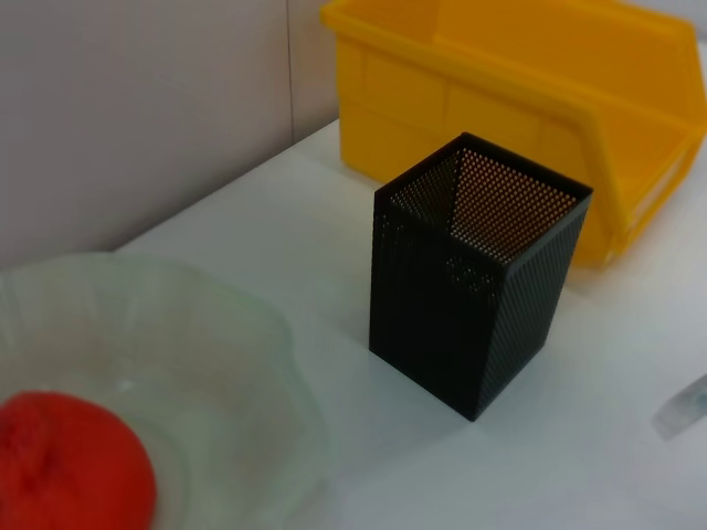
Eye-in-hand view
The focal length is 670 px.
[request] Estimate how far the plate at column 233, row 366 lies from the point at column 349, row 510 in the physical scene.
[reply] 0.088 m.
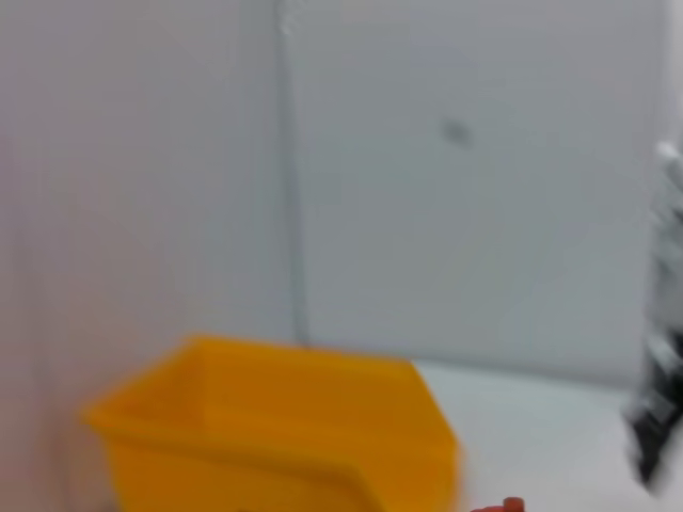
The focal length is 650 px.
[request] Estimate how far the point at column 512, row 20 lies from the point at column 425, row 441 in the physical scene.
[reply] 0.424 m.
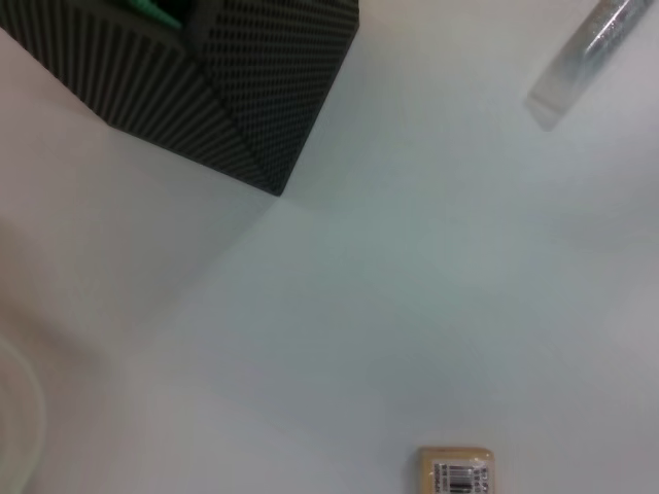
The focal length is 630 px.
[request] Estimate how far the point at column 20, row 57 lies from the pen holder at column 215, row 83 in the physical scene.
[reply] 0.144 m.
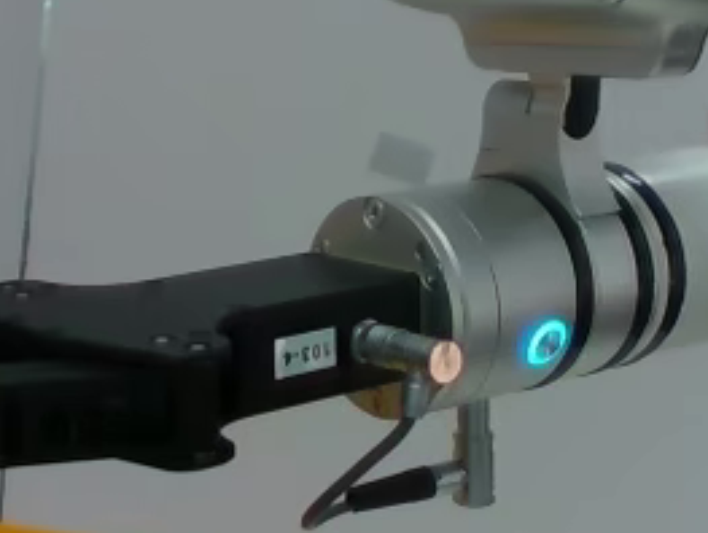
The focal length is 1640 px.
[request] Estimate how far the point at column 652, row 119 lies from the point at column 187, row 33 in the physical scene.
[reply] 0.233 m.
